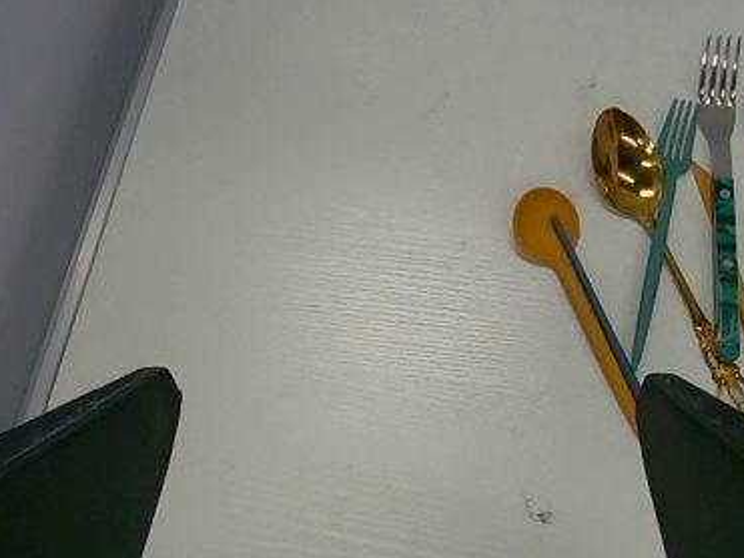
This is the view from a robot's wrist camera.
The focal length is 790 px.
Operator: Should the camera pan left to bring the teal handle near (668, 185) to the centre of the shot?
Robot: No.
Operator: If this image is rotated 90 degrees counterclockwise, would the teal handle end up above or below the gripper?
Robot: Above.
